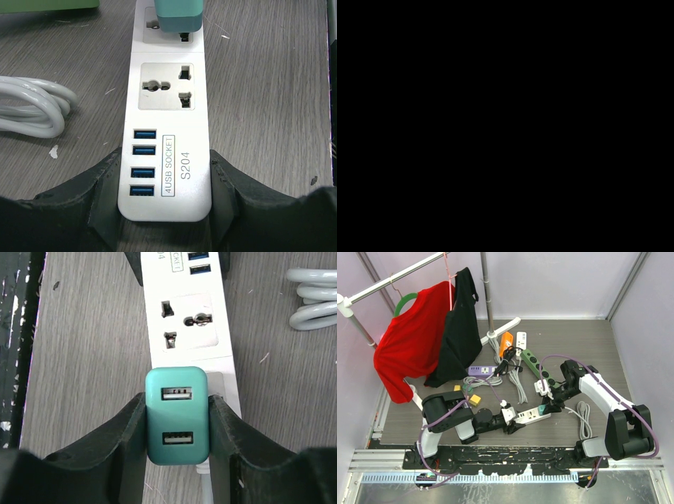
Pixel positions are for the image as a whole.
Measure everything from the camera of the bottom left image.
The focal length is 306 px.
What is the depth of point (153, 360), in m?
0.18
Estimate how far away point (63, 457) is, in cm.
7.4
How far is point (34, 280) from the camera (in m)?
0.24
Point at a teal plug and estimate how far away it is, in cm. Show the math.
Location: (175, 415)
Endpoints: (175, 367), (179, 464)
Span in the image = √((179 − 175)² + (464 − 367)²) = 97 px
True span ≈ 3.9 cm
Depth = focal length × true span ÷ span in the image = 306 × 3.9 ÷ 97 = 12.3 cm
